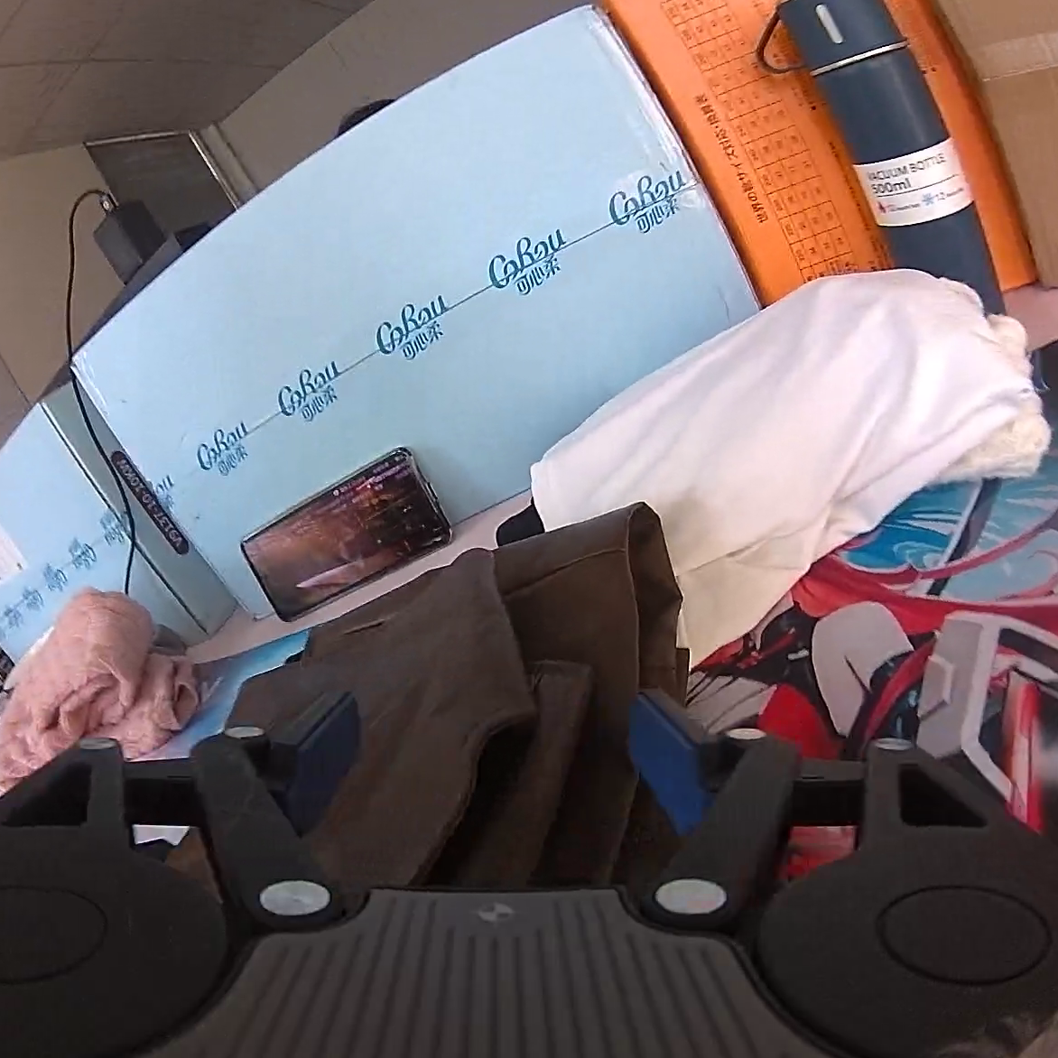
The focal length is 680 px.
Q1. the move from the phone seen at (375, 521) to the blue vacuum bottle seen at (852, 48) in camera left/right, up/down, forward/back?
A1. Right: 10.7 inches, up: 9.6 inches, back: 9.5 inches

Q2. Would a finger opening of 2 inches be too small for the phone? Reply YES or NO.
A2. YES

